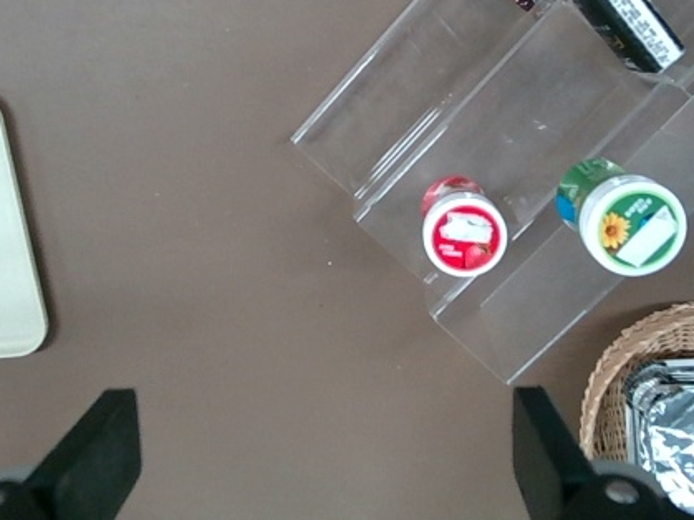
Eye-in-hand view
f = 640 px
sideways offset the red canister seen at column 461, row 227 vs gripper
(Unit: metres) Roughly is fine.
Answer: 0.07 m to the right
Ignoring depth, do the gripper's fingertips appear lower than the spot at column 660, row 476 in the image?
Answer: no
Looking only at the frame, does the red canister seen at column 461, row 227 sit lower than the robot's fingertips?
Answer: no
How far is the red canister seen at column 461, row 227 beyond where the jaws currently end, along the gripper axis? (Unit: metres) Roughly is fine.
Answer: approximately 0.26 m
